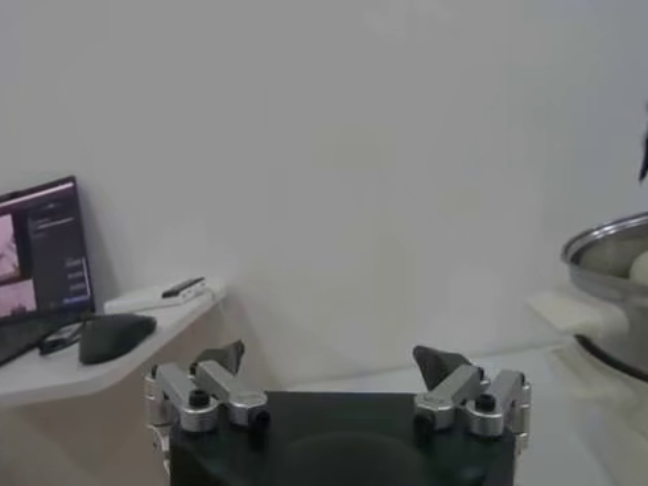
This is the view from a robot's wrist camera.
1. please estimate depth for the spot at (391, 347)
719 mm
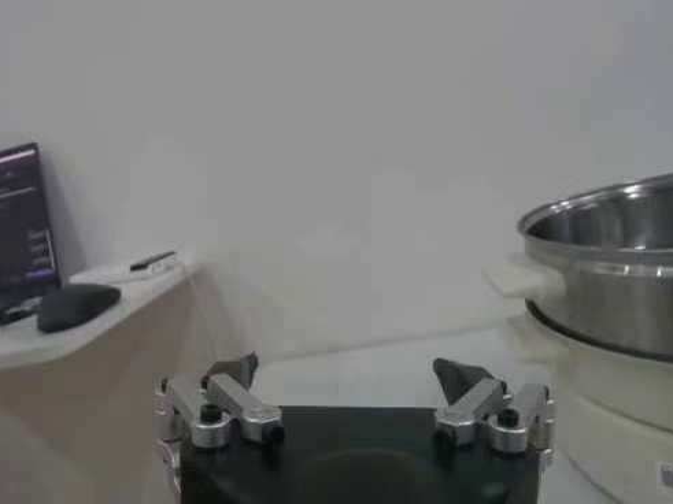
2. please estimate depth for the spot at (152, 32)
702 mm
